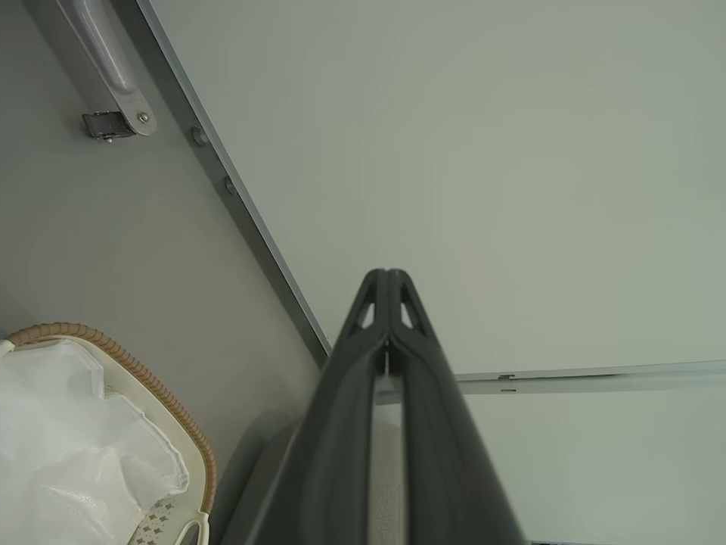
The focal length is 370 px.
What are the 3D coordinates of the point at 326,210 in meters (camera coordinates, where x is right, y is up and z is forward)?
(-0.064, 0.112, 0.661)

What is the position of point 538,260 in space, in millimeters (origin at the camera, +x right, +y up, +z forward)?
(307, 22, 630)

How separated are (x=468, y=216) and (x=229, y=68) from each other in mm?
437

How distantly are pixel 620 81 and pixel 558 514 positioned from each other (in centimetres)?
128.5

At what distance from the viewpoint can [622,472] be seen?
95.9 centimetres

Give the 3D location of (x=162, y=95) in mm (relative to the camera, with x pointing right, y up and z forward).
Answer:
(-340, 301, 620)

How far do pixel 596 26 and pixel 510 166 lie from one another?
19.7 cm

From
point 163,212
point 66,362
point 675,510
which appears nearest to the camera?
point 66,362

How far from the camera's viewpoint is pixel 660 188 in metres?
0.505

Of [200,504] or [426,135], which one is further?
[426,135]

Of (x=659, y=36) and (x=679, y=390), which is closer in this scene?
(x=659, y=36)

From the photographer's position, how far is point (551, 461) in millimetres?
990

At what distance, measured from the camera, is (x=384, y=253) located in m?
0.693

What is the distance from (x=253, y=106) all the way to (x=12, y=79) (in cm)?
29.0

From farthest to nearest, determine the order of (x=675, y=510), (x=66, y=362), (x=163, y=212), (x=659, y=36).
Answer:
(x=675, y=510), (x=163, y=212), (x=659, y=36), (x=66, y=362)

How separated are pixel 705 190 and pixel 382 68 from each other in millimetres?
491

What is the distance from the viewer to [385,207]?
2.078ft

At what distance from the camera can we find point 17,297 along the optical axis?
0.403 m

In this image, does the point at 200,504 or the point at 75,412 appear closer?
the point at 75,412

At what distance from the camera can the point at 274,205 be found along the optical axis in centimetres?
67.7

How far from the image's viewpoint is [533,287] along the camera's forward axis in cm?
66.7

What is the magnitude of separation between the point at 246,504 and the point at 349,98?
26.71 inches

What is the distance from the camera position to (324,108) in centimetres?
55.2
